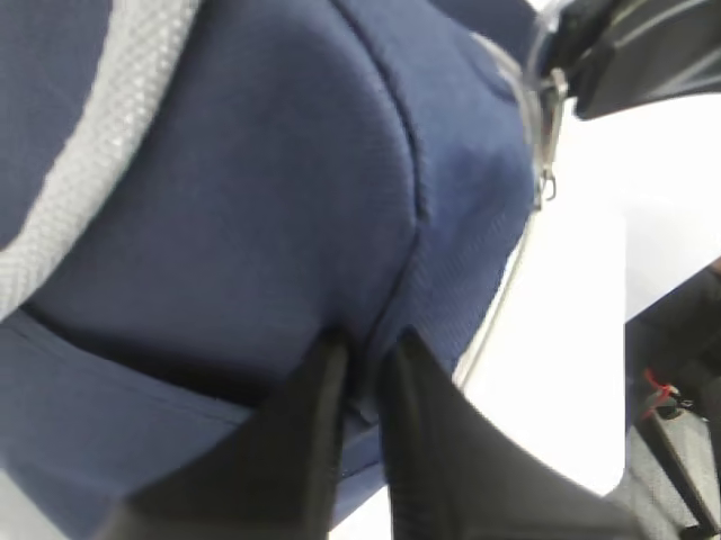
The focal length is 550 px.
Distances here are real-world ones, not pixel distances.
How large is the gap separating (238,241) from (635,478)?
1.760 m

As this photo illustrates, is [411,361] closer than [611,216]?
Yes

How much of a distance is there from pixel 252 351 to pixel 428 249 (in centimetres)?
4.8

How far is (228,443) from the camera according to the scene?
7.4 centimetres

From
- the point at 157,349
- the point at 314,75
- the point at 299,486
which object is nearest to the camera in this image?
the point at 299,486

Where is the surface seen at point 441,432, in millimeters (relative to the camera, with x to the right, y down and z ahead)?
(11, 26, 79)

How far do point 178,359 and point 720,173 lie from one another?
697 millimetres

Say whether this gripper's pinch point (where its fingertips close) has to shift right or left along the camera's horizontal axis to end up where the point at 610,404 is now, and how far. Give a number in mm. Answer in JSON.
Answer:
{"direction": "right", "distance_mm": 179}

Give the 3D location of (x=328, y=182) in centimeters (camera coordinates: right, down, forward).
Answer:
(-0.6, -1.3, 10.5)

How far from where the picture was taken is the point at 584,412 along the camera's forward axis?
15.23 inches

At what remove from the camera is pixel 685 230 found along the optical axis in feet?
2.332

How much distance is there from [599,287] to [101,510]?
46.9 cm

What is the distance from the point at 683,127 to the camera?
2.009 feet

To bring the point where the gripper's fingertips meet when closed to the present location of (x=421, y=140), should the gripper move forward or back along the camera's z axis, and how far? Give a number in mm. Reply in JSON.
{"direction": "back", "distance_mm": 22}

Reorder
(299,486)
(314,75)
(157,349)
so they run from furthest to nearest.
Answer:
(157,349) > (314,75) > (299,486)

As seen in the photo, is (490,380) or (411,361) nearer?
(411,361)

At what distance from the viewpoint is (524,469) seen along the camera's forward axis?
6.9 cm

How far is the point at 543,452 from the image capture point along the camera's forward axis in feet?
1.127

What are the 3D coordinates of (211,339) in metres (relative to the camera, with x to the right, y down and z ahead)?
(-0.034, 0.020, 0.125)

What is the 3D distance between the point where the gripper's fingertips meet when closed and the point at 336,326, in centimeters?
1.8

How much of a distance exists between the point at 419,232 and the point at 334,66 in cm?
3.3

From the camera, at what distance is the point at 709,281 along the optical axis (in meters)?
0.967

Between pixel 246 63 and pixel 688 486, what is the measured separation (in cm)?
187.2

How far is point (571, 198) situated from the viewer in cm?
61.9

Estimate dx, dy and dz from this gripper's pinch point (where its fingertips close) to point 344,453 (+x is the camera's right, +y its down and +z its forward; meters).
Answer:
(-0.006, 0.014, 0.004)

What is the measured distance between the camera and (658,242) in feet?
2.402
